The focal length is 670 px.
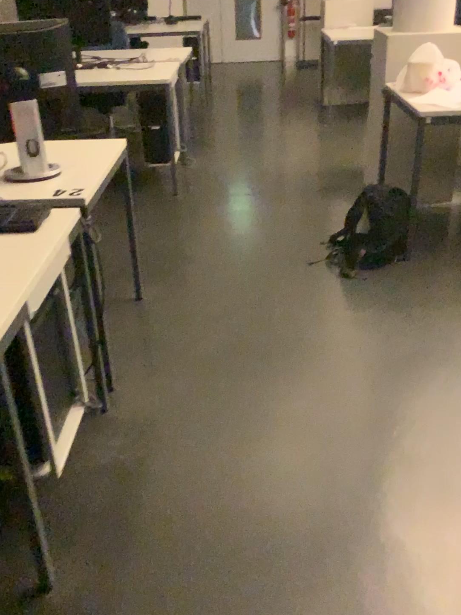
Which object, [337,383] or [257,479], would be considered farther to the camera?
[337,383]

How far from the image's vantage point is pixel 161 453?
215cm

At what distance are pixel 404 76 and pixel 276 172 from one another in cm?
141

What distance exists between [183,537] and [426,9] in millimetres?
3318

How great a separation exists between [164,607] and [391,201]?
2320 mm

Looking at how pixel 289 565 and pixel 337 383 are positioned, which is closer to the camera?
pixel 289 565

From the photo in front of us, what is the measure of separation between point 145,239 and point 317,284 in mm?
1147

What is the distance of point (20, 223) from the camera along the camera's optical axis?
6.40 feet

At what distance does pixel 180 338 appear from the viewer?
9.23 ft

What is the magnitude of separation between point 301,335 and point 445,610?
1379mm

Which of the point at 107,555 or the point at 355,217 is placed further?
the point at 355,217

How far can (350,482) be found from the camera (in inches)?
78.4

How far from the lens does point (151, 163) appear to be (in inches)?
186

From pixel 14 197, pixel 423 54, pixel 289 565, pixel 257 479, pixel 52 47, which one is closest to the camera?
pixel 289 565

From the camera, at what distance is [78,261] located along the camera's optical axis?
2214 millimetres

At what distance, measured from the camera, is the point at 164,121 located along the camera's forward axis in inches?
184

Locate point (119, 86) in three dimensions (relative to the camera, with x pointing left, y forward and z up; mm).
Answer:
(720, 4433, 1436)

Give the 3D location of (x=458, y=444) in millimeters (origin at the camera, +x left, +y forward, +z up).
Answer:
(-726, 2128, -436)

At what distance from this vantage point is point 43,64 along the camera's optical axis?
229cm

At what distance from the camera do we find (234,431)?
7.36ft

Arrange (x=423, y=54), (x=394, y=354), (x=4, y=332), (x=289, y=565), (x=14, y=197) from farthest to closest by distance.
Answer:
1. (x=423, y=54)
2. (x=394, y=354)
3. (x=14, y=197)
4. (x=289, y=565)
5. (x=4, y=332)

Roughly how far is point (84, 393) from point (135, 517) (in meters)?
0.57

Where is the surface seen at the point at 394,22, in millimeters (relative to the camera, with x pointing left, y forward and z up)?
(-946, 3945, 1642)
